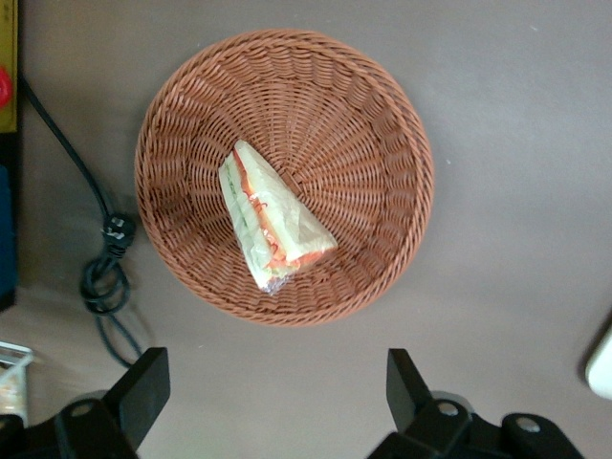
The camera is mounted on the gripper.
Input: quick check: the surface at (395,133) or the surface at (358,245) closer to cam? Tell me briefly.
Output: The surface at (395,133).
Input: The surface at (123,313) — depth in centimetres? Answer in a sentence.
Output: It's roughly 48.5 centimetres from the lens.
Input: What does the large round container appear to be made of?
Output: It appears to be made of woven wicker or a similar material.
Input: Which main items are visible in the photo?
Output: Round basket, wrapped sandwich, black cable, gripper jaws
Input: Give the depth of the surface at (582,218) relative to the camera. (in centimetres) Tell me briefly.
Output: 40.0 centimetres or so.
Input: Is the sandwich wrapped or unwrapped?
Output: The sandwich is wrapped in clear plastic.
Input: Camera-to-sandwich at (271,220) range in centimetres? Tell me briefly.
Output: Looks like 32.4 centimetres.
